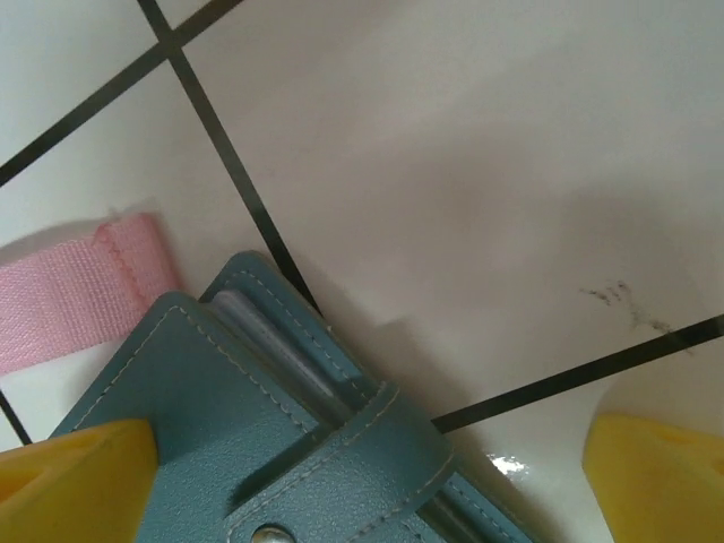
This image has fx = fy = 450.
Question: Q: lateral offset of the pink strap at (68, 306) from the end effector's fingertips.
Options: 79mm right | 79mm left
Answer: 79mm left

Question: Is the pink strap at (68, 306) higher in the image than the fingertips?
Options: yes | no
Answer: yes

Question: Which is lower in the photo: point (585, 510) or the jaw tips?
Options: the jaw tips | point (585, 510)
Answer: point (585, 510)

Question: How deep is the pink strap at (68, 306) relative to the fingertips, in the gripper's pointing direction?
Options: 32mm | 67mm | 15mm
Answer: 32mm

